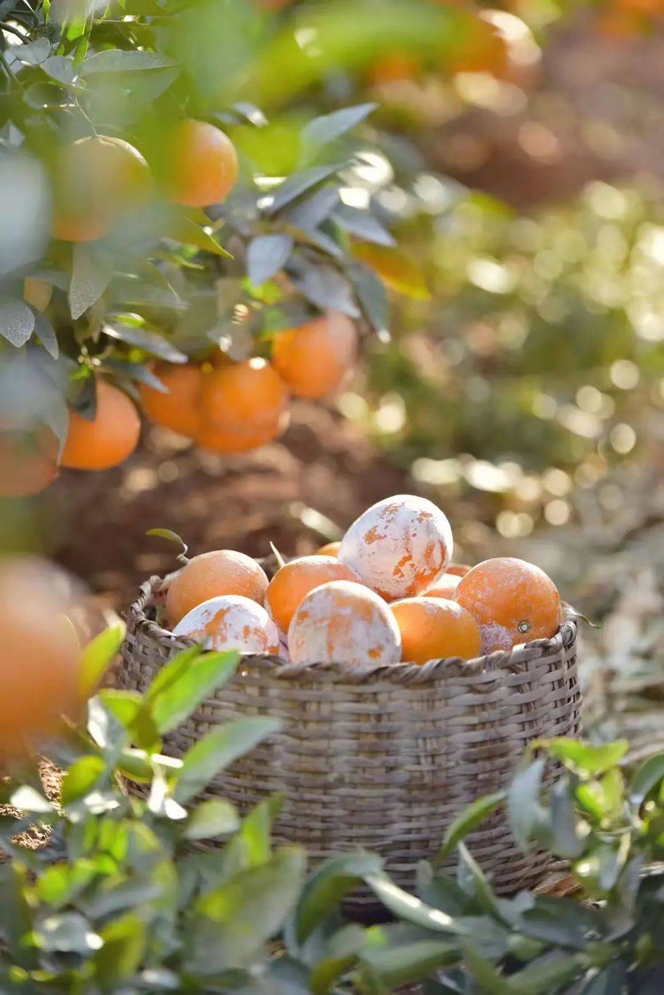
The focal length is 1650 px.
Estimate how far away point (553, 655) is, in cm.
109.9
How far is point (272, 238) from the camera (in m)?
1.355
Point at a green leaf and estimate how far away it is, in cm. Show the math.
Position in the image: (244, 914)
Opposite edges: (188, 968), (304, 852)
Size in pixels = √((304 − 188)² + (968 − 852)²) = 164 px
Physical size ≈ 8.9 cm
Depth = focal length × physical size ÷ size in pixels = 1650 × 8.9 ÷ 164 = 89.5 cm
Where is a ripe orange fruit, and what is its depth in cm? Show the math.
Position in the image: (398, 545)
Opposite edges: (347, 565), (449, 524)
Size in pixels = √((449 − 347)² + (565 − 524)²) = 110 px
Physical size ≈ 7.8 cm
Depth = focal length × physical size ÷ size in pixels = 1650 × 7.8 ÷ 110 = 117.0 cm
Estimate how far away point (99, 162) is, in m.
1.048
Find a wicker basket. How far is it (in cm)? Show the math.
Position in the image: (382, 745)
Opposite edges: (123, 684), (554, 772)
Size in pixels = √((554 − 123)² + (772 − 684)²) = 440 px
Physical size ≈ 28.1 cm
Depth = focal length × physical size ÷ size in pixels = 1650 × 28.1 ÷ 440 = 105.4 cm
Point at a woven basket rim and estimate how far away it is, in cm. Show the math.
Position in the image: (372, 669)
Opposite edges: (125, 614), (564, 650)
Size in pixels = √((564 − 125)² + (650 − 614)²) = 440 px
Physical size ≈ 28.3 cm
Depth = focal length × physical size ÷ size in pixels = 1650 × 28.3 ÷ 440 = 106.1 cm
